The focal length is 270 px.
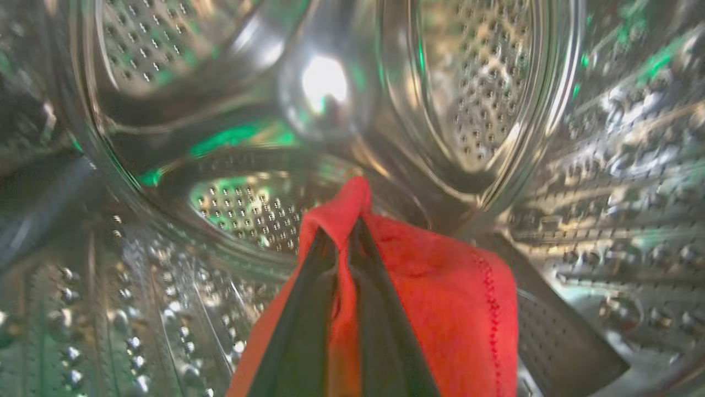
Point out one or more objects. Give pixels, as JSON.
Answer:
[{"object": "garment", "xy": [451, 298]}, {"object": "drum", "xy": [485, 99]}]

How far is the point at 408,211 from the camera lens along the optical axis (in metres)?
0.32
